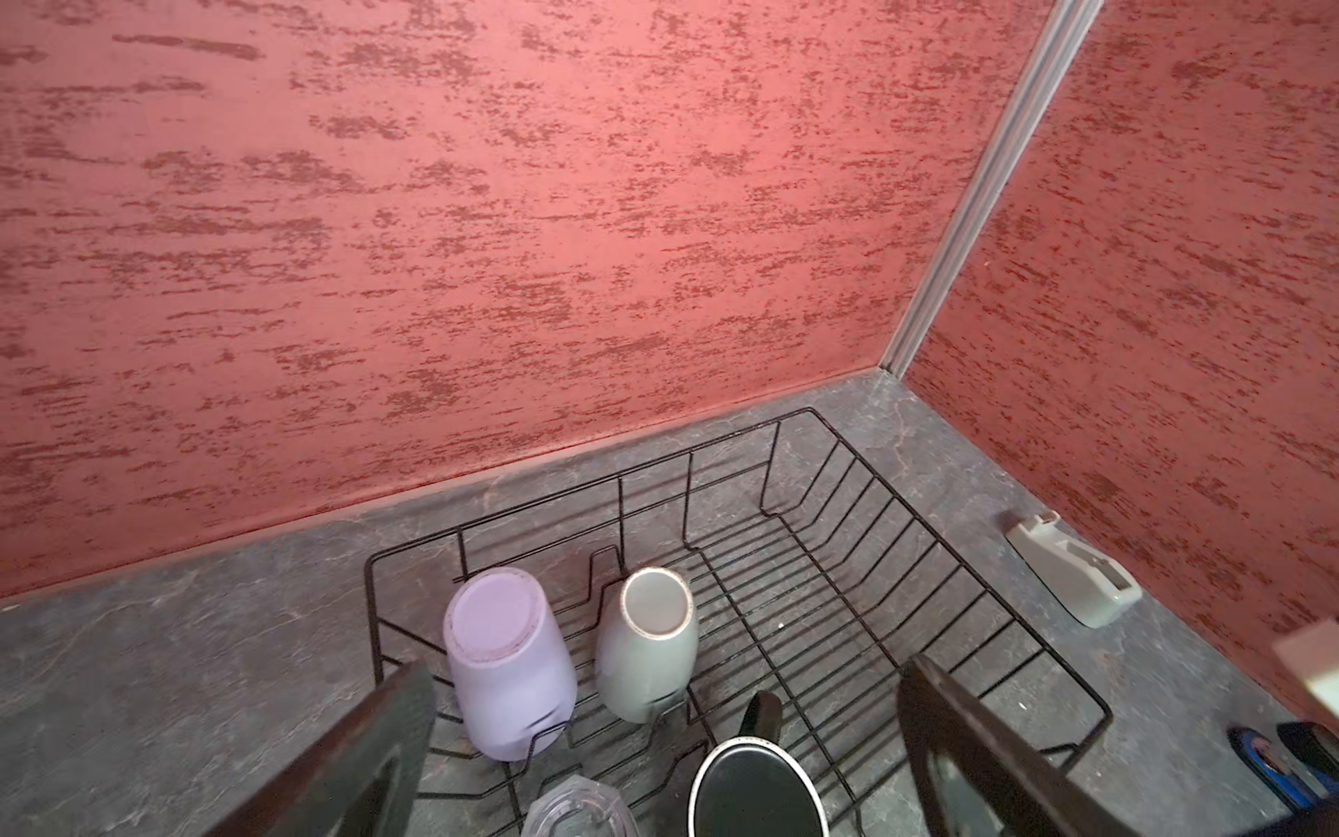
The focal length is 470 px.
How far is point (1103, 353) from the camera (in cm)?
60.7
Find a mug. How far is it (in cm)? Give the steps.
Location: (648, 623)
Endpoints: (640, 722), (654, 567)
Apparent size = √((654 − 640)² + (722 − 567)²) = 156 px
True size ≈ 11.6 cm
Distance from the camera = focal length × true size ÷ apparent size = 470 × 11.6 ÷ 156 = 34.9 cm
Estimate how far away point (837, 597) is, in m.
0.485
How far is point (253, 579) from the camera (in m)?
0.435
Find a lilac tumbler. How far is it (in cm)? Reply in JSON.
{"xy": [509, 658], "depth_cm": 27.1}
